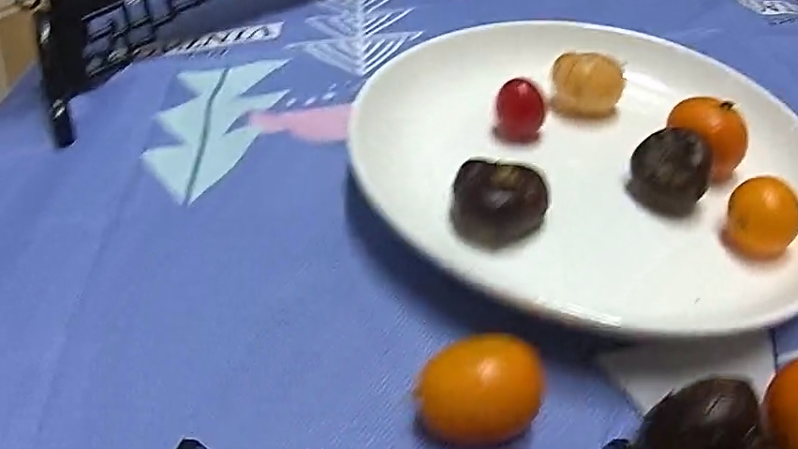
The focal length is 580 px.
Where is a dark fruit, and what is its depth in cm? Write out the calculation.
Pixel: (502, 201)
Opposite edges: (452, 199), (546, 210)
Size in the image = sqrt((546 - 452)**2 + (210 - 199)**2) = 95 px
Physical size ~ 4.0 cm
Depth = focal length * physical size / size in the image = 580 * 4.0 / 95 = 24.4 cm
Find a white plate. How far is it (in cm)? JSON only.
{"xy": [606, 264], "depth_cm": 23.2}
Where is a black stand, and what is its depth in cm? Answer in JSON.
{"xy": [107, 23], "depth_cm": 38.6}
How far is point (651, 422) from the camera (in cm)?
16.5
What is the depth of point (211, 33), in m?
0.456
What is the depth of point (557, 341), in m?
0.215
